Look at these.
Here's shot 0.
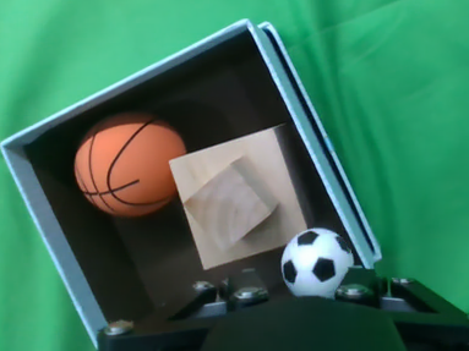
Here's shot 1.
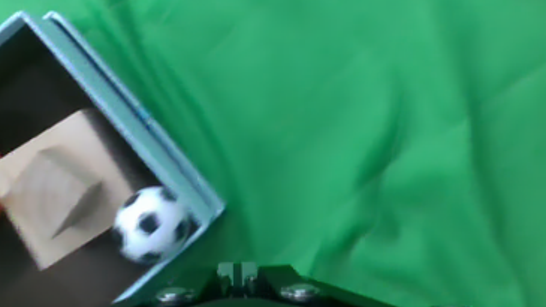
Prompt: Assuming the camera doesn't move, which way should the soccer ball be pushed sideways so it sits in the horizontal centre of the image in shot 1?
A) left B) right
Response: B)

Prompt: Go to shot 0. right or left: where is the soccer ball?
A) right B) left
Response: A)

